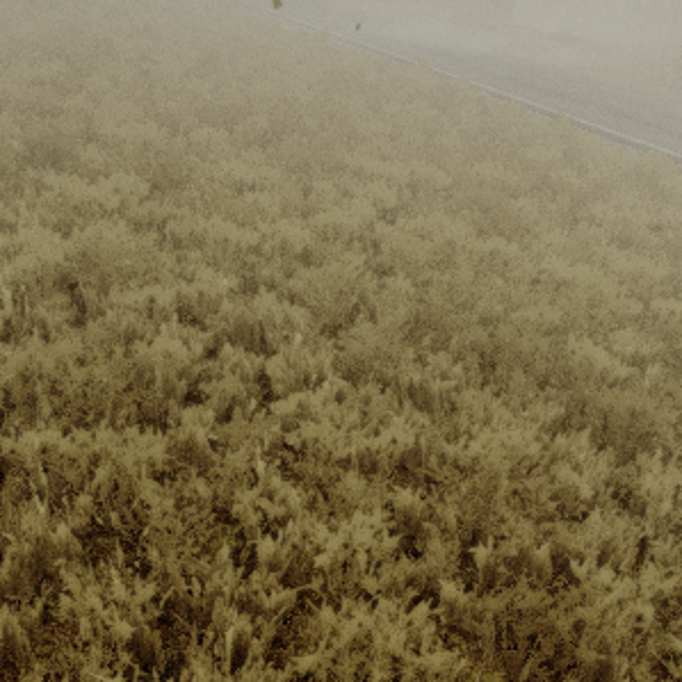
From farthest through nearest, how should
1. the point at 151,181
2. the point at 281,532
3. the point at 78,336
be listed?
the point at 151,181, the point at 78,336, the point at 281,532

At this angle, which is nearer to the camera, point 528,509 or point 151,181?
point 528,509

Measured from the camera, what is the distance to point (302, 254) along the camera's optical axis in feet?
26.5

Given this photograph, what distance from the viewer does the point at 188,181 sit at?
9.14 m

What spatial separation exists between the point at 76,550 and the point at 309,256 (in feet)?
15.3

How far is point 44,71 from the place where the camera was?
42.4 feet

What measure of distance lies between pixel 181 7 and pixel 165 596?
25829 mm

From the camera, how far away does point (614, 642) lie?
3.68 meters

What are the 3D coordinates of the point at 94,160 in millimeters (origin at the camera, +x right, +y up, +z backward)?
(-2950, 2187, -8870)

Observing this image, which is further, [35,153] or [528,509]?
[35,153]

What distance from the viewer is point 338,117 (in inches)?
499

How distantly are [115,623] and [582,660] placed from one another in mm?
2199

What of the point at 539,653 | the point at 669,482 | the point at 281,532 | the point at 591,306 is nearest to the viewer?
the point at 539,653

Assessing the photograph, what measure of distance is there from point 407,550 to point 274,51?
56.3 ft

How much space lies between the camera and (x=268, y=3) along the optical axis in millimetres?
31693

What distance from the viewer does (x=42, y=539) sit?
396 centimetres

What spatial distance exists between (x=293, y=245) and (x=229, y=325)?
1449 millimetres

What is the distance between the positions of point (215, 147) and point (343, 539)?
7688mm

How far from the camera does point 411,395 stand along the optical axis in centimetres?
600

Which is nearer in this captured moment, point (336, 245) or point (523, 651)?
point (523, 651)

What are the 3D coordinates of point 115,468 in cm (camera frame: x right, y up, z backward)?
(-129, -73, -428)

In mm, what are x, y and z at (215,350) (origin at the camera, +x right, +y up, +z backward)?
(-1082, -67, -6412)

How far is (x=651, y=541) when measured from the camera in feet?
14.5
